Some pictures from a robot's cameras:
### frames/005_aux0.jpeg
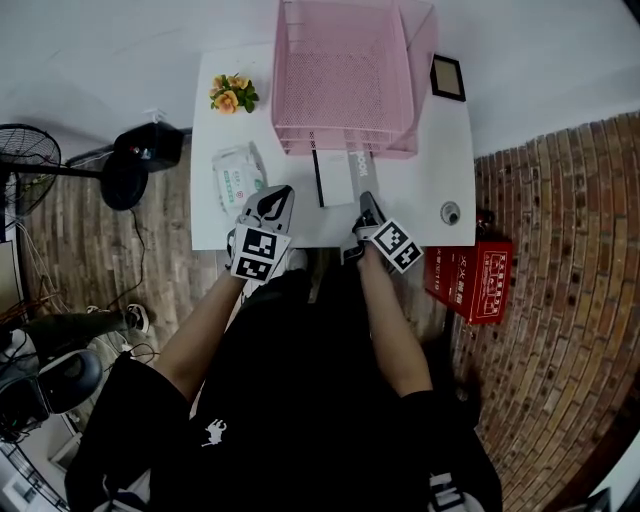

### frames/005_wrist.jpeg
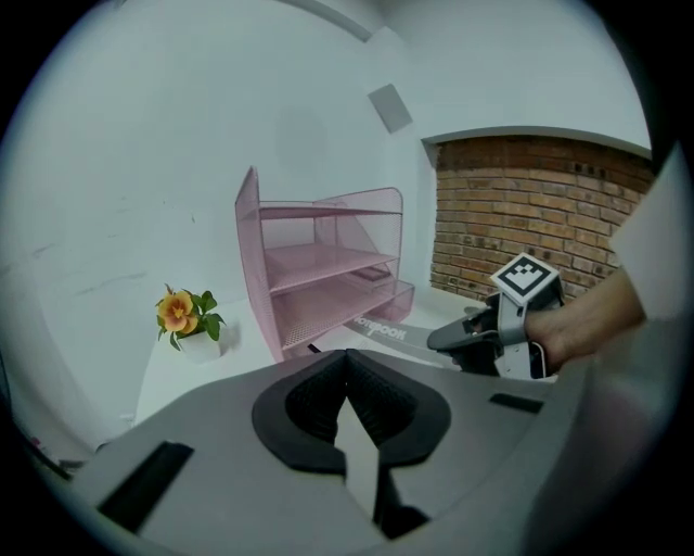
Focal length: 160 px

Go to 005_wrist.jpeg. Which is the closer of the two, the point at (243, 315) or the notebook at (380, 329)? the notebook at (380, 329)
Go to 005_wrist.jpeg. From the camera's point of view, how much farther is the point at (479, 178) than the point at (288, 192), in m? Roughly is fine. 0.12 meters
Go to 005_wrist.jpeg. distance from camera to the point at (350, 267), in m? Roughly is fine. 0.22 meters
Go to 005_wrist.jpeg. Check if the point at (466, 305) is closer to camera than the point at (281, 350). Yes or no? no
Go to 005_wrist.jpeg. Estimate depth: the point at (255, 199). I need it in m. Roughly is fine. 0.13 meters
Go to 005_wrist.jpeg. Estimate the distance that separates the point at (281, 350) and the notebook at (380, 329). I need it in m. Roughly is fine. 0.19 meters
